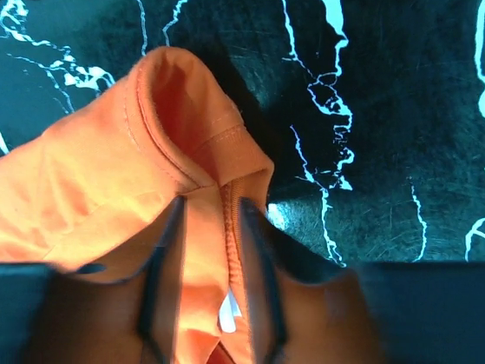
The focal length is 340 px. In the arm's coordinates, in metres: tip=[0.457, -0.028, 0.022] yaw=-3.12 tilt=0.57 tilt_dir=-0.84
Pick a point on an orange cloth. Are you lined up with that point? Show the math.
Orange cloth: at (71, 194)
Spot straight below the gripper: (211, 203)
Offset right in the image ~ -0.073 m
Offset up in the image ~ -0.007 m (as if seen from straight overhead; perspective puts the point's pixel above the landing spot)
Image right, in the arm's axes = (cos(yaw), sin(yaw)) = (cos(-3.12), sin(-3.12)) = (-1.000, -0.022)
Image up, in the arm's axes = (-sin(yaw), cos(yaw)) = (0.022, -1.000)
Move = offset right * image right + offset up * image up = -0.073 * (-1.000, -0.022) + (-0.007) * (0.022, -1.000) = (0.073, 0.009) m
Goal = tip + move = (0.457, -0.028) + (0.073, 0.009) = (0.530, -0.019) m
Length of the move = sqrt(0.073**2 + 0.009**2) = 0.074 m
Lined up (within 0.02 m)? 0.074 >= 0.02, so no
